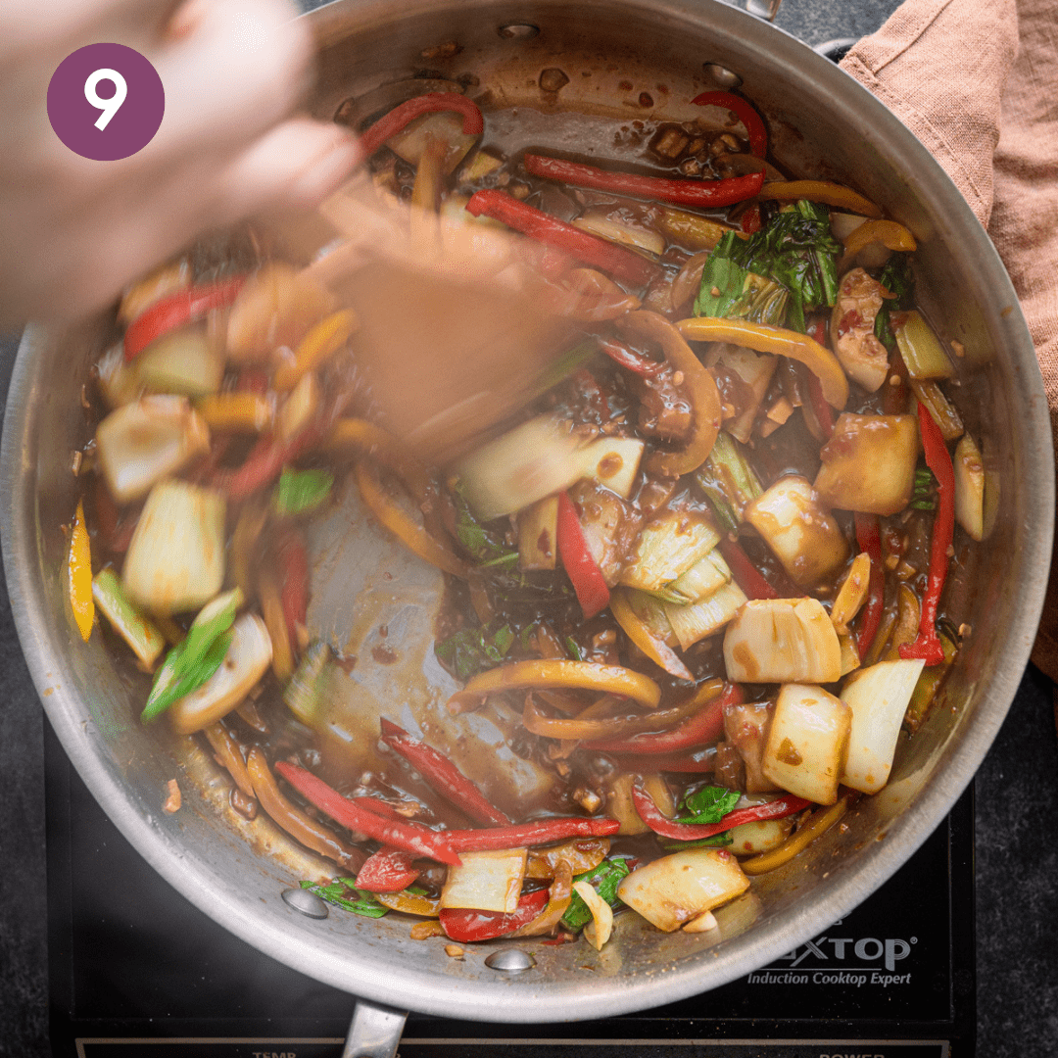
I'd like the real length of the red bell pepper strip at column 937, row 543, please. Tell me briefly. Approximately 0.073 metres.
Along its longest axis, how long is the orange pepper strip at column 556, row 678? Tell me briefly. 0.061 metres end to end.
Measured side to side, is the blurred stirring utensil at column 442, row 316 larger than 0.1 metres? no
Can you measure the blurred stirring utensil at column 442, row 316 to the orange pepper strip at column 556, row 678? Tell me briefly. That's roughly 0.112 metres.
